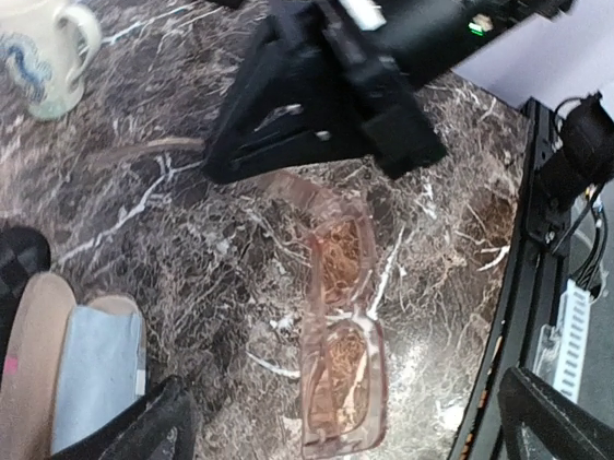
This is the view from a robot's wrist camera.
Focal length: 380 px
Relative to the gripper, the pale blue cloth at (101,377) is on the left.
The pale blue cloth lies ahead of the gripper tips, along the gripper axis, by 2.9in.
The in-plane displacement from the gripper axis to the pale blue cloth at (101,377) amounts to 6.7in to the left and 4.3in down.
